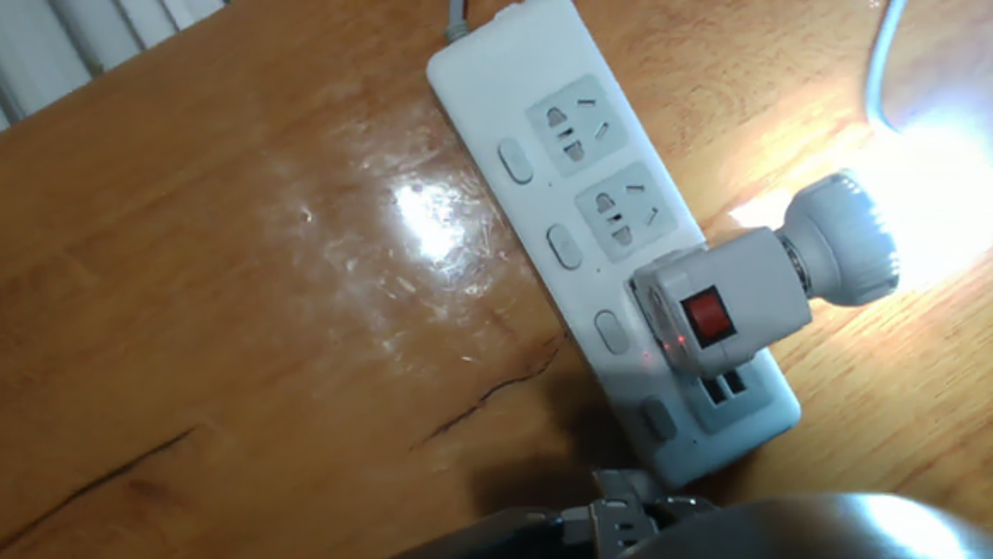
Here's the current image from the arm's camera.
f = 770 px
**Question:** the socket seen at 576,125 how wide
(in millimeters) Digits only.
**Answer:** 33

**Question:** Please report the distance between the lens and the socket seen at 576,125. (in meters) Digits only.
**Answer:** 0.330

